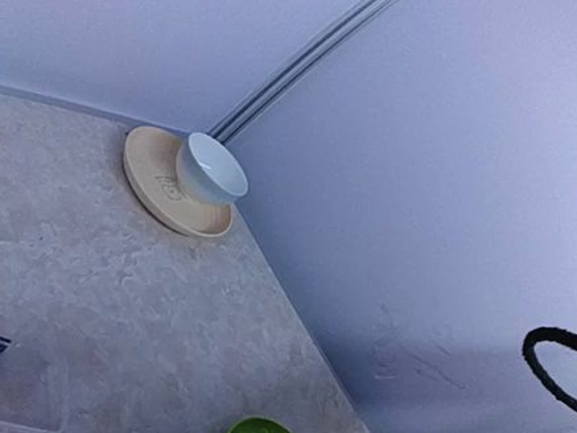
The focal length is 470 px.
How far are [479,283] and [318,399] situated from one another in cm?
30.6

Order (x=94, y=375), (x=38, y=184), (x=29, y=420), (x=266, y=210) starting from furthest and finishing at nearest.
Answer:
(x=266, y=210) > (x=38, y=184) > (x=94, y=375) > (x=29, y=420)

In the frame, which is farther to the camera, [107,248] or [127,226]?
[127,226]

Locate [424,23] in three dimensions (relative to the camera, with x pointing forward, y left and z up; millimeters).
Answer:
(747, -232, 342)

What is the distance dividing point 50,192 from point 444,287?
1.904 ft

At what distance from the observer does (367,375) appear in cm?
76.0

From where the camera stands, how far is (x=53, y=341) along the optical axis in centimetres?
36.4

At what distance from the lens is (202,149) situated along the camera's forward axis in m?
0.697

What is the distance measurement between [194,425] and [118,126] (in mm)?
440

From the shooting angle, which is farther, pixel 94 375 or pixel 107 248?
pixel 107 248

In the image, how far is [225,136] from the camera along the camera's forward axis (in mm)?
910

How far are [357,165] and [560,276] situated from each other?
383 millimetres

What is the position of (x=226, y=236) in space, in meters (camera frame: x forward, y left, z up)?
(0.713, 0.095, -0.031)

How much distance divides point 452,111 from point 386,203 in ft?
0.623

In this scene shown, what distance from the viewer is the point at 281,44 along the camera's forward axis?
0.781 metres

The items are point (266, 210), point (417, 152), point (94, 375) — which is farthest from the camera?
point (266, 210)

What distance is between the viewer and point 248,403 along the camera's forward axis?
1.672 ft

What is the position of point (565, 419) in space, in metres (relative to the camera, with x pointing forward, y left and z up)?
(0.591, -0.434, -0.312)

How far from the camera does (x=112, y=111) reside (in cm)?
69.7

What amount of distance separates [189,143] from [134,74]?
0.146 m

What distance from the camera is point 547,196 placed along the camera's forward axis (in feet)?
2.092

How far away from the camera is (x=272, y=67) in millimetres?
827

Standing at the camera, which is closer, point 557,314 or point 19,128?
point 19,128
